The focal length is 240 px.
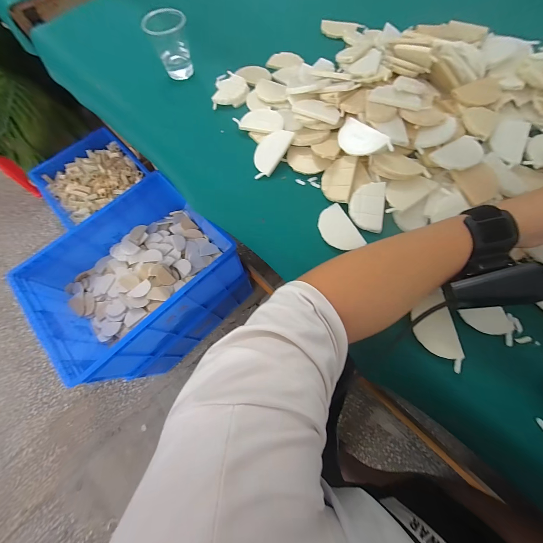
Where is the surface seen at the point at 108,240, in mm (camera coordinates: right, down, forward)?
(-570, -110, 834)

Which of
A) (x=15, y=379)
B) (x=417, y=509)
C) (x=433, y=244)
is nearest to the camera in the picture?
(x=433, y=244)

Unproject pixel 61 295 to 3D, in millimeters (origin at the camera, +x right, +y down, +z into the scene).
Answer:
(-653, 76, 740)

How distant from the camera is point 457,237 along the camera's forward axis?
21.9 centimetres

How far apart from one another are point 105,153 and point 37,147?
11.39 inches

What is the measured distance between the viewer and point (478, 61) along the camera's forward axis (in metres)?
0.348

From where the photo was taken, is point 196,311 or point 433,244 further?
point 196,311

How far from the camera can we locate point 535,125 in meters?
0.342

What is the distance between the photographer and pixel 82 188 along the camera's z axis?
3.548 feet

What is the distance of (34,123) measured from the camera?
103.1 cm

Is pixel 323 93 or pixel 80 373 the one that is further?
pixel 80 373

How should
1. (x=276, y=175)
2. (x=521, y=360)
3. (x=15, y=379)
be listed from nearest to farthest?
(x=521, y=360) < (x=276, y=175) < (x=15, y=379)

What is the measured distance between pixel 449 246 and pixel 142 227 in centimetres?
90.2

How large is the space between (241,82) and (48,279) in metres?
0.765

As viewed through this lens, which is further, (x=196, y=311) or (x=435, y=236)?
(x=196, y=311)

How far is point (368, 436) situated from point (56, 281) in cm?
115.4

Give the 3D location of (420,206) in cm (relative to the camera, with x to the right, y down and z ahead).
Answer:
(19.5, -8.5, 31.0)

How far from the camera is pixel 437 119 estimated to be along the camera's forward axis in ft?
1.045

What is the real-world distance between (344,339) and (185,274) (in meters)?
0.692

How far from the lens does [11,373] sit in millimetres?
990

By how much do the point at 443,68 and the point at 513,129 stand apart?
0.136 metres

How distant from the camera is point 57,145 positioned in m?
1.134

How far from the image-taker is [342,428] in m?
0.860
